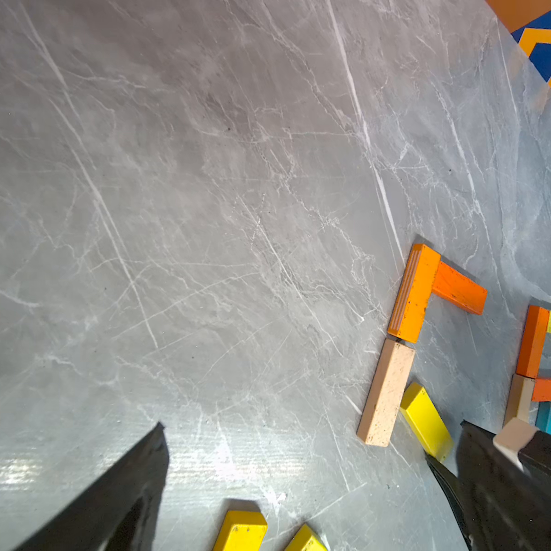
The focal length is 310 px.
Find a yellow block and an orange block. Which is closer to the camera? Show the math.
Yellow block: pixel (243, 529), depth ≈ 22.1 cm
Orange block: pixel (537, 314), depth ≈ 41.3 cm
Depths: 22.1 < 41.3
Answer: yellow block
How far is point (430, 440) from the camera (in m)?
0.326
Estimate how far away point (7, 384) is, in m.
0.165
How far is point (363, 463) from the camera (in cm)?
29.2
